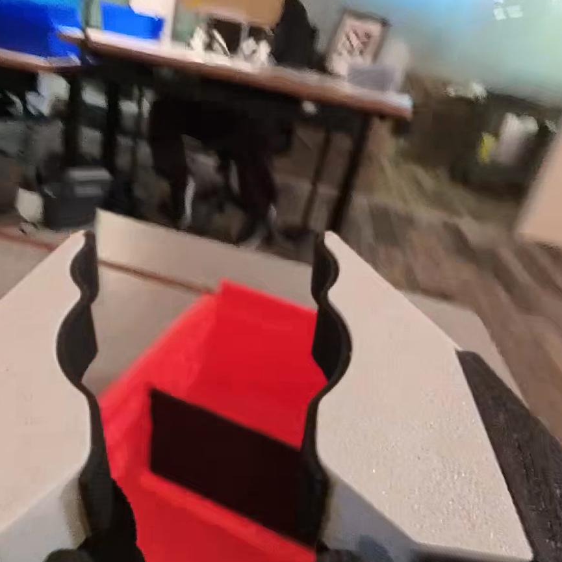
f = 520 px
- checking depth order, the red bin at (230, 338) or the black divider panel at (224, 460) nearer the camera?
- The black divider panel
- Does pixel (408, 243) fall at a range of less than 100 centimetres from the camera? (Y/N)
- N
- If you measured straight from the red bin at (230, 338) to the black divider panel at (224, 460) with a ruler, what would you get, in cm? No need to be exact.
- 14 centimetres
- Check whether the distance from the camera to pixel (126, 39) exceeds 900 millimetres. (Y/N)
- Y
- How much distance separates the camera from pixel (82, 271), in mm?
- 113 millimetres
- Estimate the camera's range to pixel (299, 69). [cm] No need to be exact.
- 245 centimetres
